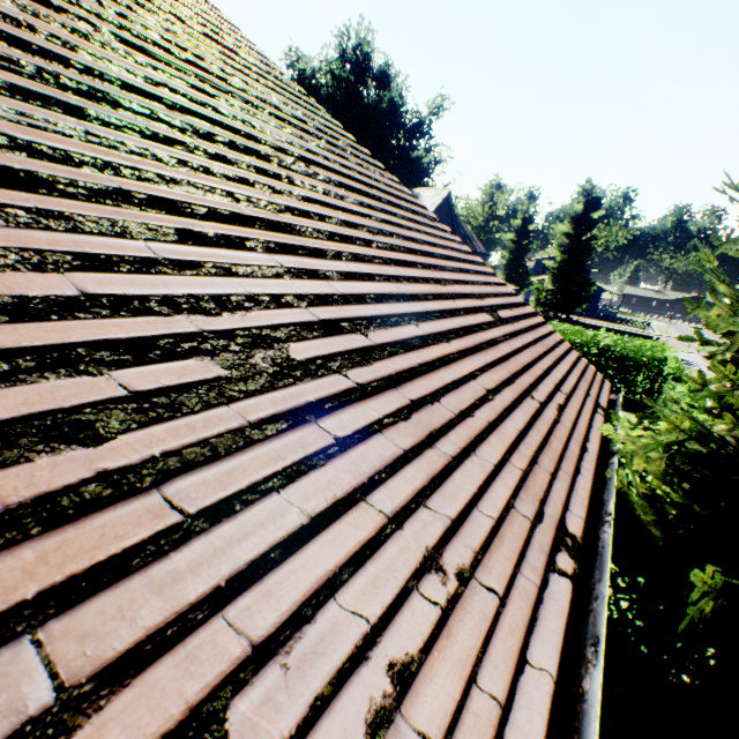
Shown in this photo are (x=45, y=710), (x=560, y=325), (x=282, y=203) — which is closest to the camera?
(x=45, y=710)

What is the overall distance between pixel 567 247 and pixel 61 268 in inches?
1998

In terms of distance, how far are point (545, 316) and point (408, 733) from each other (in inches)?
2037

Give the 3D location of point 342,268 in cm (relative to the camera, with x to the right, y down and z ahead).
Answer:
(-18, -69, 252)

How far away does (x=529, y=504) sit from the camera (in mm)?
2348

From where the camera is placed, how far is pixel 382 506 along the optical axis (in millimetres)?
1544

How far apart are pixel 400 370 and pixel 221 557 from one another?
1.45 metres

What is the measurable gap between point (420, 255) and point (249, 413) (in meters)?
2.92

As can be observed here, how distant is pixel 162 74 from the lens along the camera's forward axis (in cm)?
242

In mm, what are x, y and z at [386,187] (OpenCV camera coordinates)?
(200, -2173, 4414)

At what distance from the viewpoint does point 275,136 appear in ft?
10.1

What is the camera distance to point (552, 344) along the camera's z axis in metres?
5.46

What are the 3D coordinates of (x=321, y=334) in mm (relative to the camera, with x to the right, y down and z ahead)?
(-252, -185, 1944)

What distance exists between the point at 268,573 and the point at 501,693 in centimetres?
106

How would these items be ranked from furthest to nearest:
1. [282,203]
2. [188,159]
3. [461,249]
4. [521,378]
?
[461,249], [521,378], [282,203], [188,159]

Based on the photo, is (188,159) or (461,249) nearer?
(188,159)

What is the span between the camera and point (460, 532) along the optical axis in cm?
176

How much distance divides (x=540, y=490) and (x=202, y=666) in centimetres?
231

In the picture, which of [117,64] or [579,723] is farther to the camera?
[117,64]

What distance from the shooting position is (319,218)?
272 centimetres

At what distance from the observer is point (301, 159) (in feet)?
10.4

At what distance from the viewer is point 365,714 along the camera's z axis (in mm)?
1058

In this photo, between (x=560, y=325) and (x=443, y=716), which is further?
(x=560, y=325)
